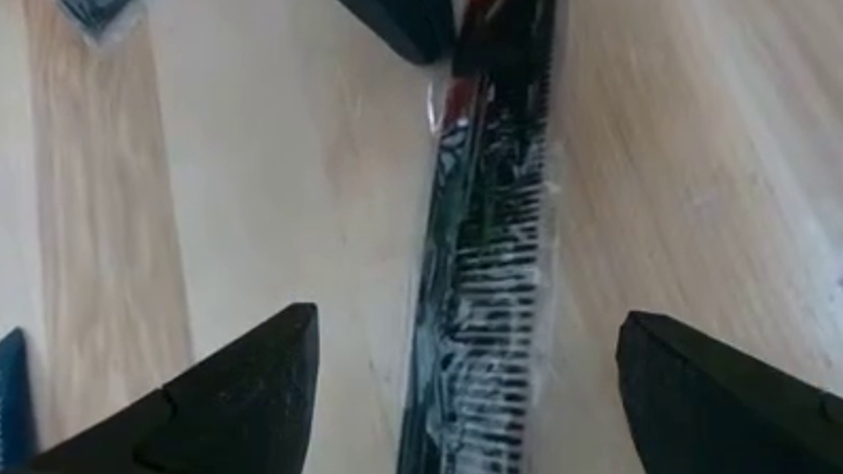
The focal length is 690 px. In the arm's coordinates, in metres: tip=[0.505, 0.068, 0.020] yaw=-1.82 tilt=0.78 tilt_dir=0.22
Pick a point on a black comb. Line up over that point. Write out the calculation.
Black comb: pixel (460, 458)
Going straight down, the gripper lands at: (510, 348)
Error right in the image ~ -0.011 m
Error up in the image ~ -0.019 m
Image right, in the arm's axes = (cos(yaw), sin(yaw)) = (cos(-1.82), sin(-1.82)) = (-0.247, -0.969)
Image up, in the arm's axes = (-sin(yaw), cos(yaw)) = (0.969, -0.247)
Move = error right * image right + error up * image up = -0.011 * (-0.247, -0.969) + (-0.019) * (0.969, -0.247) = (-0.016, 0.015) m
Target = tip + move = (0.505, 0.068) + (-0.016, 0.015) = (0.489, 0.083) m
Distance to move = sqrt((-0.016)**2 + 0.015**2) = 0.022 m
Lined up before moving (within 0.02 m)? 0.022 >= 0.02, so no
